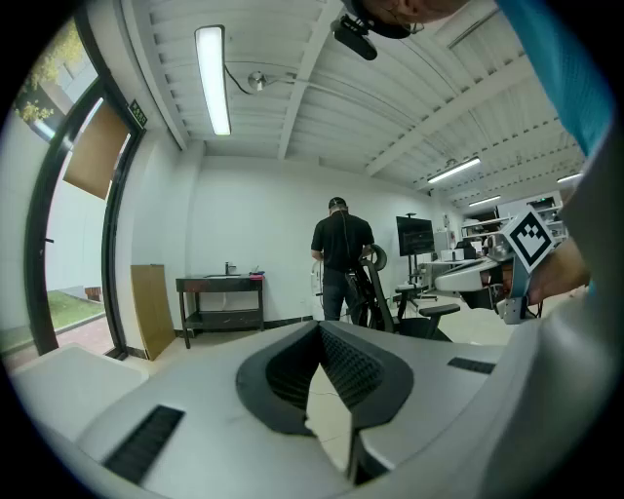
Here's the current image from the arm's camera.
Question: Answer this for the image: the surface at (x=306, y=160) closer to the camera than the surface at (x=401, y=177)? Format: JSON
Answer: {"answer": true}

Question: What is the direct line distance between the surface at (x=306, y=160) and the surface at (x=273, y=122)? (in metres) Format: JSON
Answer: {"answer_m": 0.88}

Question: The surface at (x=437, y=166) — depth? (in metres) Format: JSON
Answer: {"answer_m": 2.45}

